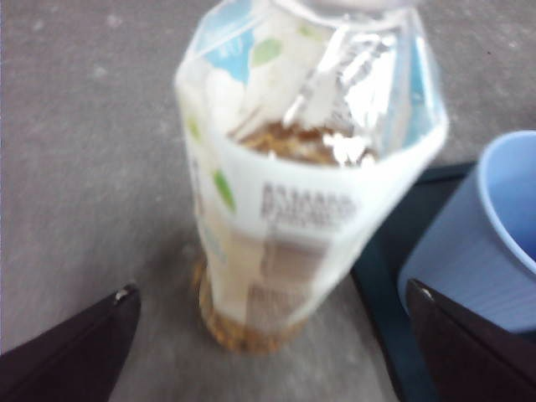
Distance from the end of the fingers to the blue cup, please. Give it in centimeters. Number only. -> 8.7
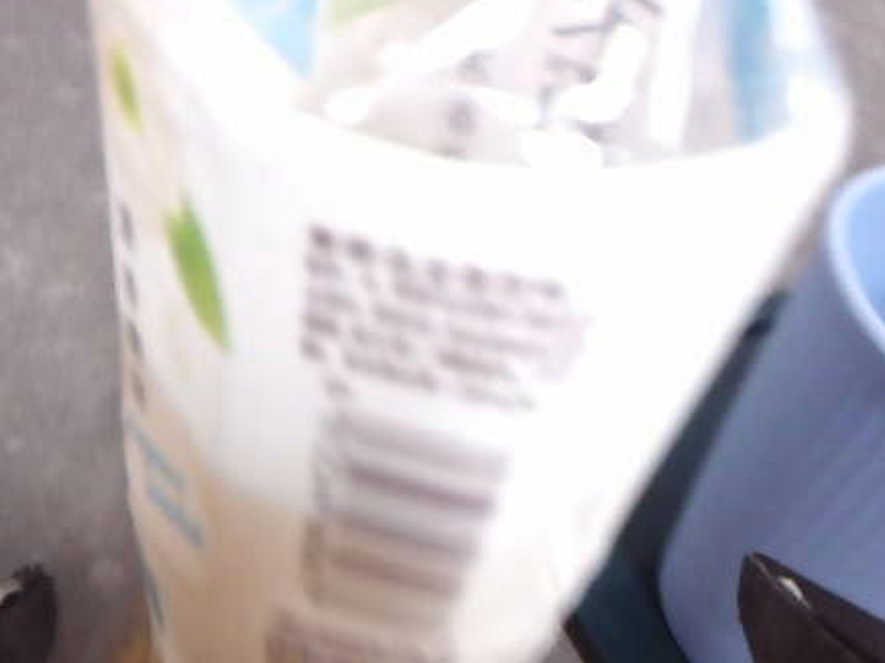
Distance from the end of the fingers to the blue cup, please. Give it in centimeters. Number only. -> 8.1
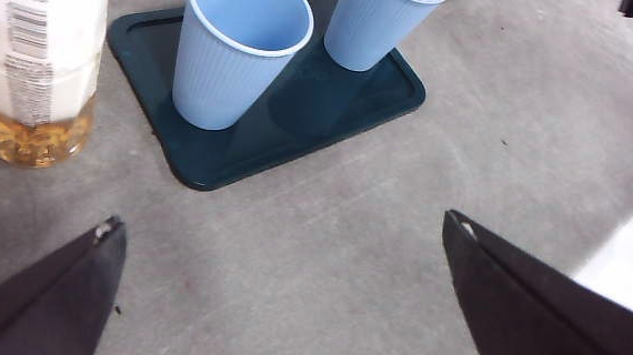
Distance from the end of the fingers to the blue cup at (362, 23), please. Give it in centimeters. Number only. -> 32.3
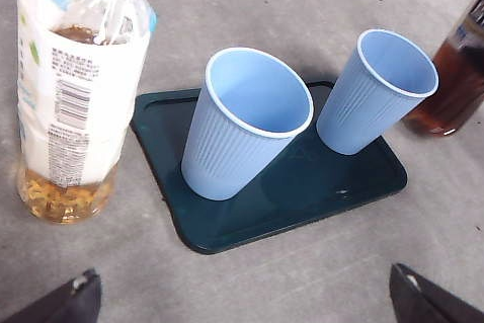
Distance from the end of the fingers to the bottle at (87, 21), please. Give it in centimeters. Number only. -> 14.6
